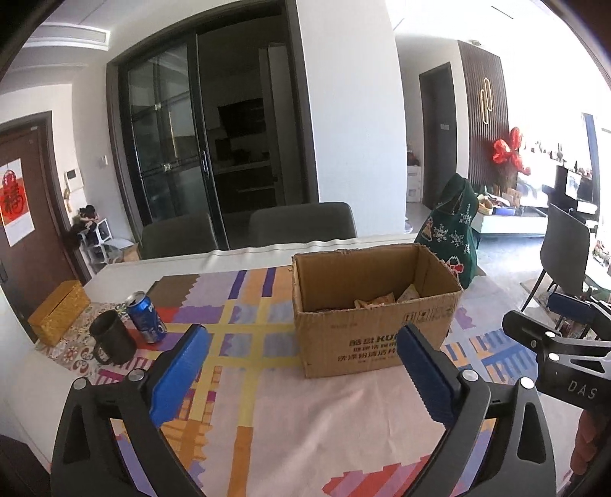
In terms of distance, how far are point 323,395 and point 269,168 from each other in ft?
10.947

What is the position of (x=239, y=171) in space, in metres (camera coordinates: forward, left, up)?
(3.232, 0.939, 1.321)

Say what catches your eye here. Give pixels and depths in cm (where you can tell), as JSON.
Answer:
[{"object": "green knitted bag", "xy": [455, 233], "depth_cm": 43.7}, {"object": "open cardboard box", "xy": [374, 329], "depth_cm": 28.3}, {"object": "black mug", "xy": [113, 337], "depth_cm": 34.7}, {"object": "blue drink can", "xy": [147, 317], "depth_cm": 39.6}, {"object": "woven yellow box", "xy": [59, 312]}]

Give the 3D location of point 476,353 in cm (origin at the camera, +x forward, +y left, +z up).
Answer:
(31.9, -31.9, -17.2)

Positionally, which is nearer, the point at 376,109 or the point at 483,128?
the point at 376,109

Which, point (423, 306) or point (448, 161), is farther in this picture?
point (448, 161)

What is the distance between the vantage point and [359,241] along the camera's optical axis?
0.766 meters

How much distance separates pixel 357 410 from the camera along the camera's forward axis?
0.935 ft

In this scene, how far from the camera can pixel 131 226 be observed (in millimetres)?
1590

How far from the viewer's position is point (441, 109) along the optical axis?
2.438 meters

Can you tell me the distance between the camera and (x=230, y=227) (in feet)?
9.897

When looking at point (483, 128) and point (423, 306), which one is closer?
point (423, 306)

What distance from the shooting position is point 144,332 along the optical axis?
1.315 feet

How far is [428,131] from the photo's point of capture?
279.2cm

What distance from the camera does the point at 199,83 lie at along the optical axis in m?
1.161

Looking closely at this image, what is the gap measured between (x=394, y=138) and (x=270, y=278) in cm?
123.3

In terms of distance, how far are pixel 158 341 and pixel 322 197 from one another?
1.274 m

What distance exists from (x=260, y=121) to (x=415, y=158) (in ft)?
8.196
